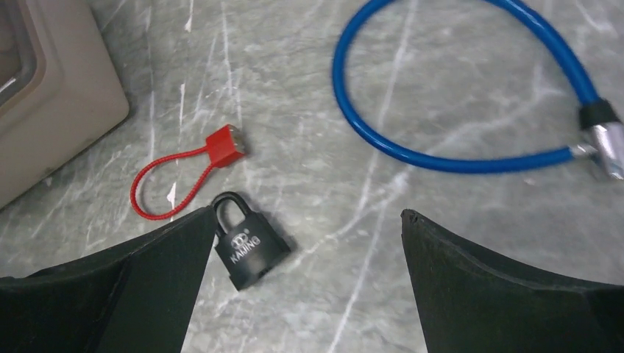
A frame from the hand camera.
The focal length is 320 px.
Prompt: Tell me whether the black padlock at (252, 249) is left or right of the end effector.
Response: left

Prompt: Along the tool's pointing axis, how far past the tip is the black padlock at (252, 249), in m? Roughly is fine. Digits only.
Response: 0.05

